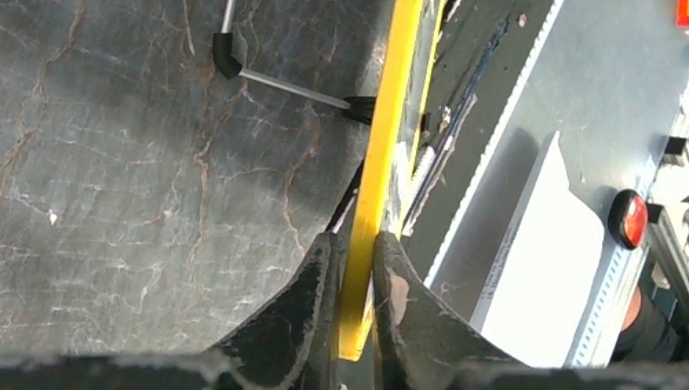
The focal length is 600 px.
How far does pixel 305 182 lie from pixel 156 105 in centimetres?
11.4

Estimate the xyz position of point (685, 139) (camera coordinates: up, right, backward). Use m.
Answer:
(0.079, 0.488, -0.829)

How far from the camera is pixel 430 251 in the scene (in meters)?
0.490

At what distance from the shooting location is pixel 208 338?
1.178ft

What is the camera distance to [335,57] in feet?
1.273

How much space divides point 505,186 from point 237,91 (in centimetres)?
30.5

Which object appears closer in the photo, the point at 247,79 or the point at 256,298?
the point at 247,79

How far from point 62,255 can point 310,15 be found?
19.7cm

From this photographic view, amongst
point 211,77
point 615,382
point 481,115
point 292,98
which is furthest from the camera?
point 481,115

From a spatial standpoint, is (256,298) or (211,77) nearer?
(211,77)

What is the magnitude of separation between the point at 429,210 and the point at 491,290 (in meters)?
0.092

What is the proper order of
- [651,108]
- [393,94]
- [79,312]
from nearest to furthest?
[393,94] → [79,312] → [651,108]

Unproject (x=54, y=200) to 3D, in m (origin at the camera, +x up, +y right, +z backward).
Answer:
(-0.002, -0.137, -0.285)

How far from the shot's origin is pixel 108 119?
0.295 meters

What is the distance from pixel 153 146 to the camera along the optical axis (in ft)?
1.028

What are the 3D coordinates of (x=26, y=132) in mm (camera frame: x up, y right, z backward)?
(28, -143, -271)

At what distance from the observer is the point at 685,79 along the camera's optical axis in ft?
2.824

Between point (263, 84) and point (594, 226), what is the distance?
462 mm

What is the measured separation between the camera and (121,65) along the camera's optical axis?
0.966 ft

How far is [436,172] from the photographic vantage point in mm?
480

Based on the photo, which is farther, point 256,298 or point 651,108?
point 651,108

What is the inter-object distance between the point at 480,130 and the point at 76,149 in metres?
0.334

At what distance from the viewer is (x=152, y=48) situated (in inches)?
11.96
